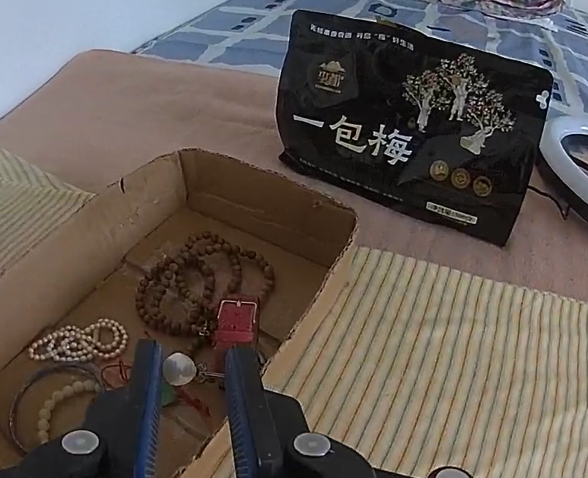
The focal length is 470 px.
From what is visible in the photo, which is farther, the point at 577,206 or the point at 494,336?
the point at 577,206

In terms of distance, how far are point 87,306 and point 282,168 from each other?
23.1 cm

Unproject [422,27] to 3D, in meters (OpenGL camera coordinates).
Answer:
(0.271, 0.405, -0.837)

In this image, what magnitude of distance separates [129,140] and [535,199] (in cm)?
44.2

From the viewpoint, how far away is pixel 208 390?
27.8 cm

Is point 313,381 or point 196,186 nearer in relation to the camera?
point 313,381

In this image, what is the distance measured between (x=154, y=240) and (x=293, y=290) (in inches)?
4.81

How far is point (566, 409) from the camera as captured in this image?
10.69 inches

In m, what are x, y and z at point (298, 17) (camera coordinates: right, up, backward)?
(0.012, 0.198, -0.393)

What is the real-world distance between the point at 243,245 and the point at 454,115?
8.08 inches

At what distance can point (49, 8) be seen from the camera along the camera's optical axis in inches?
21.87

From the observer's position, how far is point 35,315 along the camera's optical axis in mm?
289

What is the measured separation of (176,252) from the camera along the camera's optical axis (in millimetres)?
359

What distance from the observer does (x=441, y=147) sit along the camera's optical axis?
1.238ft

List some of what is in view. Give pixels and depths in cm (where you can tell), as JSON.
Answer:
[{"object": "black snack bag", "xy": [411, 137], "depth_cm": 38.9}, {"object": "striped sheet", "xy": [487, 388], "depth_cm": 28.7}, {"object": "pale bead bangle", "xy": [61, 407]}, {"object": "white pearl bracelet", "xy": [78, 340]}, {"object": "red-strapped watch", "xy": [238, 323], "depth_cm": 25.1}, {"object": "brown blanket", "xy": [153, 99], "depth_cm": 55.9}]

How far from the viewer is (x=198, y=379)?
0.920 ft

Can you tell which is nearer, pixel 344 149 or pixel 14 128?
pixel 344 149

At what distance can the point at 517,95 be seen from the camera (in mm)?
332
